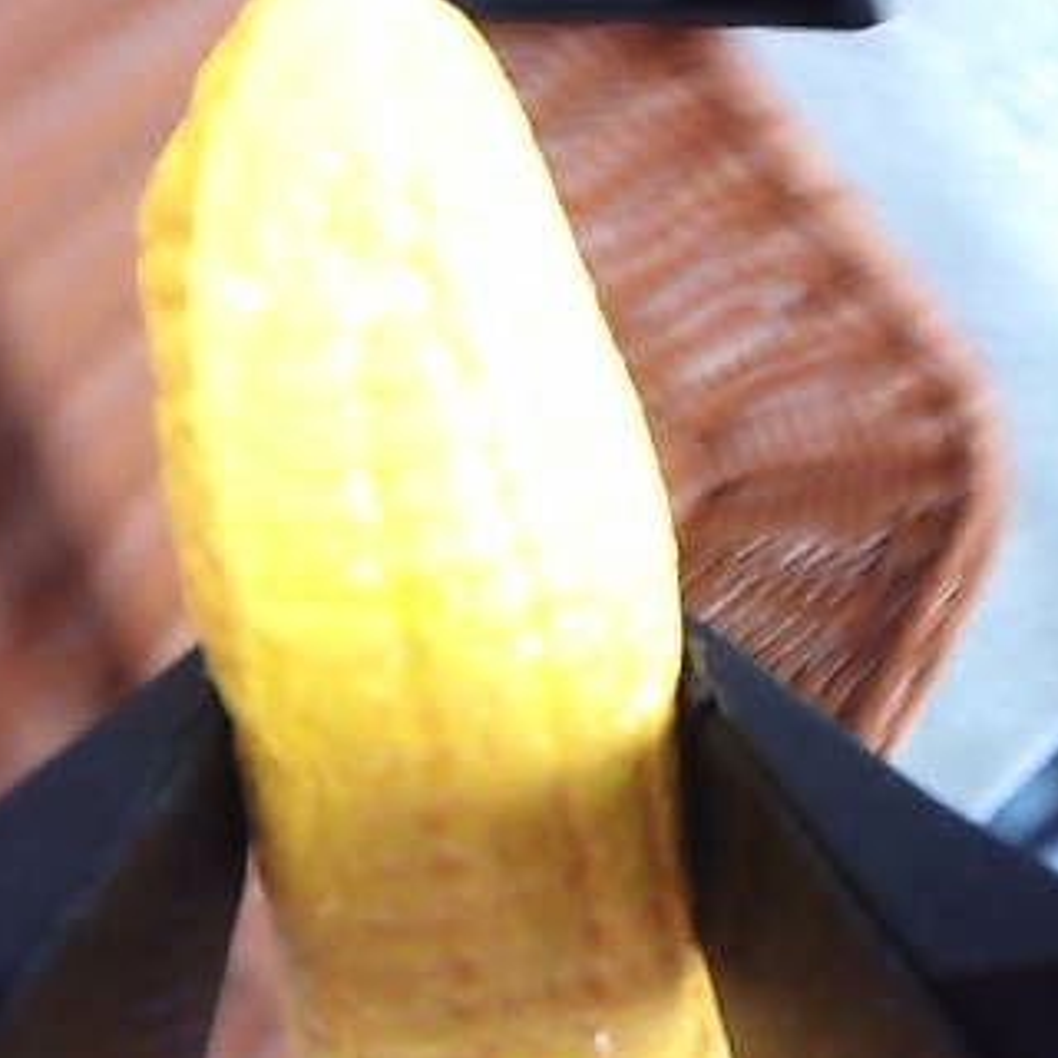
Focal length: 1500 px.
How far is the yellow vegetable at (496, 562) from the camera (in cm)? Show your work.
Physical span ~ 3.4 cm
Opposite edges: (197, 614), (670, 532)
Apparent span = sqrt((670 - 197)**2 + (614 - 532)**2) = 480 px
Depth = focal length * physical span / apparent span = 1500 * 3.4 / 480 = 10.6 cm
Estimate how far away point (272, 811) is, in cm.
10.7
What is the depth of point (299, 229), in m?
0.098
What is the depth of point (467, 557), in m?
0.100
